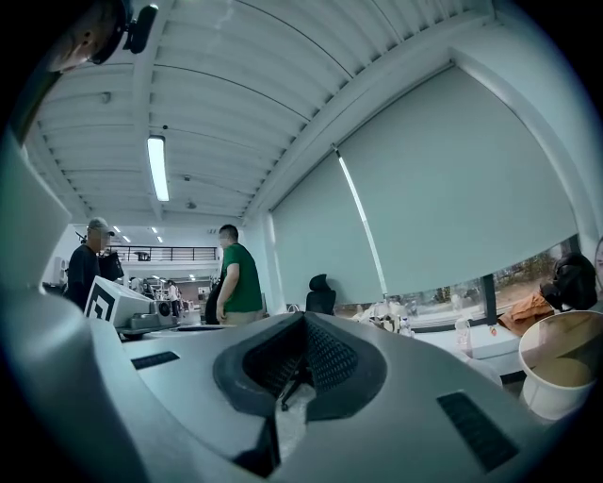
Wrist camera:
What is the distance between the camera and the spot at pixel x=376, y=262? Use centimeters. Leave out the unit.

122.9

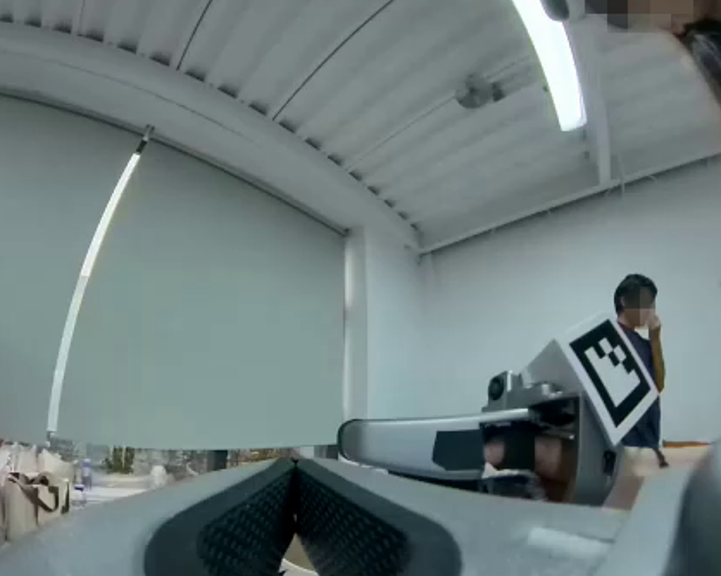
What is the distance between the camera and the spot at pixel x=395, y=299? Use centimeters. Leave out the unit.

249.8

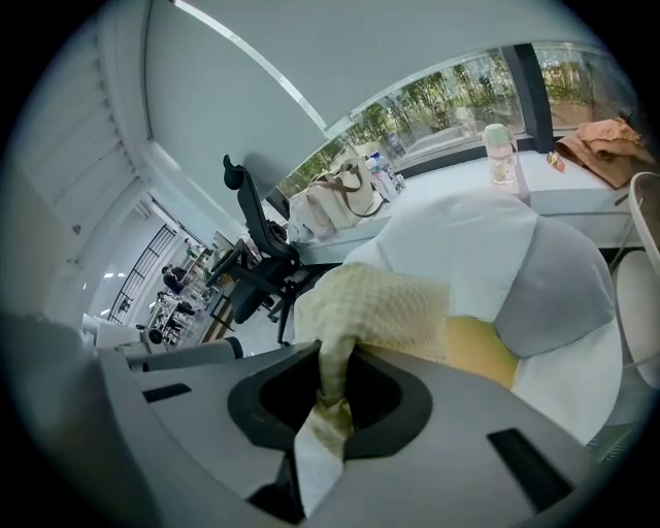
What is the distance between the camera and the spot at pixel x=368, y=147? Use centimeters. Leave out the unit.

83.6

